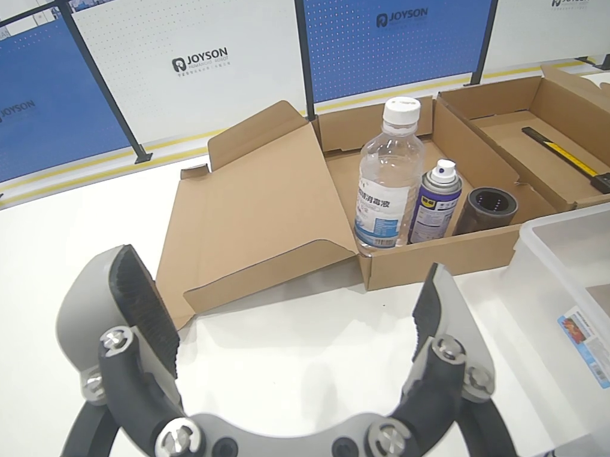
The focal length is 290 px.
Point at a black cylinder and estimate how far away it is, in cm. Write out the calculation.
Position in the image: (489, 207)
Opposite edges: (461, 212), (516, 202)
Apparent size = √((516 − 461)² + (212 − 202)²) = 56 px
Actual size ≈ 5.6 cm
Depth = focal length × actual size / apparent size = 290 × 5.6 / 56 = 29.0 cm
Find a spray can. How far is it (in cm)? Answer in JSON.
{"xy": [441, 185], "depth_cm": 29.4}
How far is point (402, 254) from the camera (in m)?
0.293
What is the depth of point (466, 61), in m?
2.241
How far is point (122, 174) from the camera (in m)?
2.260
